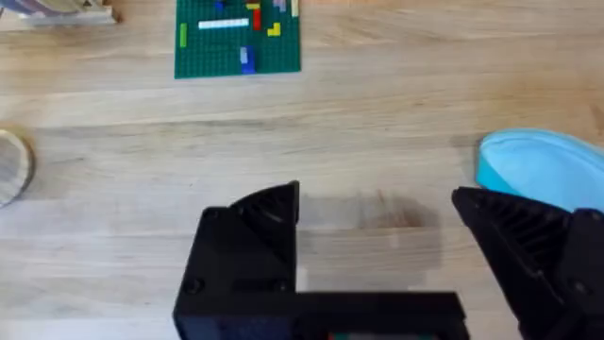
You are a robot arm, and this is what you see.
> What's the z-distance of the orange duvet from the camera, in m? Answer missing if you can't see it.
missing
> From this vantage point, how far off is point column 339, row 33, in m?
Somewhere near 0.443m.
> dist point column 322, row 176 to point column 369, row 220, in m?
My estimate is 0.075m.
